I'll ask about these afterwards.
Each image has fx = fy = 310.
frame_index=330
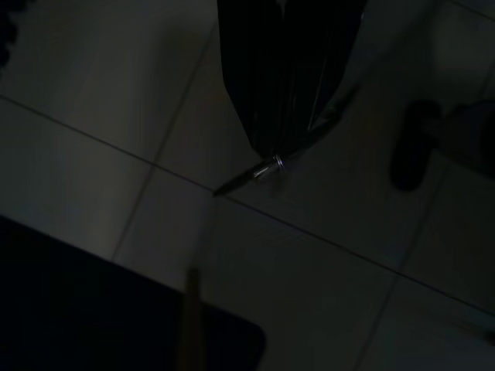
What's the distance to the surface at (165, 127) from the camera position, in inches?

25.4

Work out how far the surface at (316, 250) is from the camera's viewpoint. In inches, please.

26.2

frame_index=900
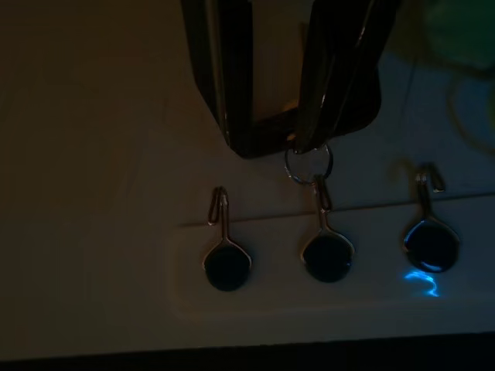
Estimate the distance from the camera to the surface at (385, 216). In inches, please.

5.2

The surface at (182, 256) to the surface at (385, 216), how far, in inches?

3.7

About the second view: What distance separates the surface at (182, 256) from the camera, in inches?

5.7

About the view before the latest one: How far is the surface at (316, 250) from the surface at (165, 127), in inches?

16.4

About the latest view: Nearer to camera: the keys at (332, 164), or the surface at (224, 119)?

surface at (224, 119)

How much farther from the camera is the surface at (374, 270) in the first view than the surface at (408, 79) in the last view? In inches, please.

21.1

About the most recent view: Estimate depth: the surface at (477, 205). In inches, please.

5.0

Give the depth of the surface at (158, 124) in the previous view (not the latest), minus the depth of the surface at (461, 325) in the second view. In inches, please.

20.4

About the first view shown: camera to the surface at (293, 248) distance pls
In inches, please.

26.3

